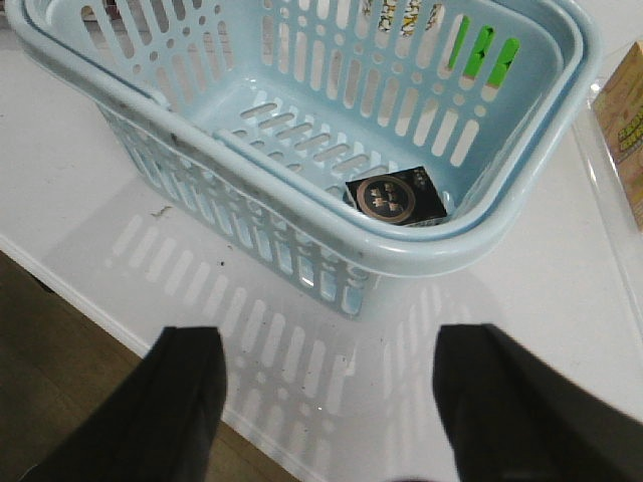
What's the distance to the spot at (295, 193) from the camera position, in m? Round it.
Somewhere near 0.23 m.
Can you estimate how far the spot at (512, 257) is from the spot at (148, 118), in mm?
It comes to 320 mm.
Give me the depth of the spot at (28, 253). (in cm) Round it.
The spot at (28, 253) sits about 41 cm away.
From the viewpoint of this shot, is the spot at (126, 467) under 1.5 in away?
no
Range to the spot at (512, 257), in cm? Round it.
43 cm, roughly.
